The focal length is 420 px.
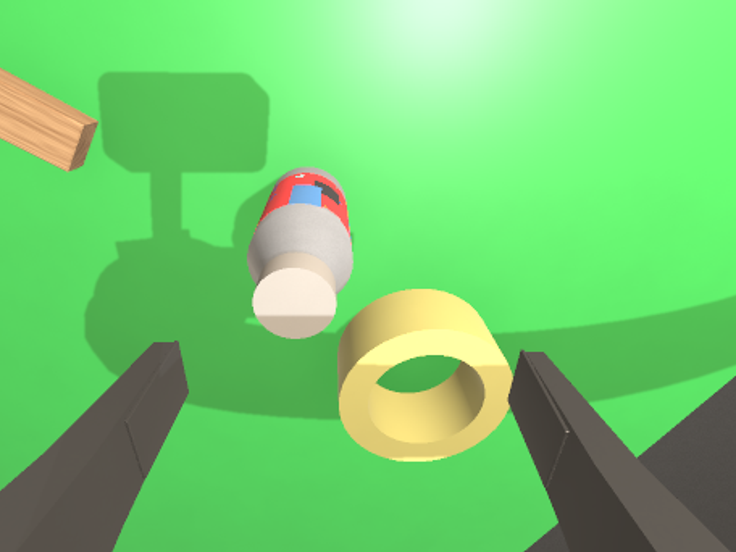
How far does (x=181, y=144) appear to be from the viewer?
0.753ft

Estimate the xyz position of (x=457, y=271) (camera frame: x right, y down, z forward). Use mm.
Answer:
(61, -3, 283)

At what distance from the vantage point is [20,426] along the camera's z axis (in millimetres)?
314

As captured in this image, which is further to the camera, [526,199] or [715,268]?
[715,268]

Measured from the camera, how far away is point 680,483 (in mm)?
1651

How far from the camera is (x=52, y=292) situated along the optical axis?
0.265m

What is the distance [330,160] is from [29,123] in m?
0.152

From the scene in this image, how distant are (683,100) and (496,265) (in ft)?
0.457

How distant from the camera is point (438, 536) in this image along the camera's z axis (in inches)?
16.68

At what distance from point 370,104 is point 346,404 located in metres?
0.181

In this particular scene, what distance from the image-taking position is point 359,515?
39.8 cm

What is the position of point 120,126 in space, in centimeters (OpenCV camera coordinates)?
(-13.5, -8.1, 22.3)

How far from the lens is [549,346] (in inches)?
12.59

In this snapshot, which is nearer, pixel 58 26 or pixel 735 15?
pixel 58 26

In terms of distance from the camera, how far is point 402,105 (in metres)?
0.230

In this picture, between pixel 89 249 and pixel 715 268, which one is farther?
pixel 715 268

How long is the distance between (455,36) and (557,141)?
8.6 centimetres

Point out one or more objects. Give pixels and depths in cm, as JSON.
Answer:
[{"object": "bottle", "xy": [301, 254], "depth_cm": 15.3}, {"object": "block", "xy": [29, 118], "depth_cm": 20.2}]
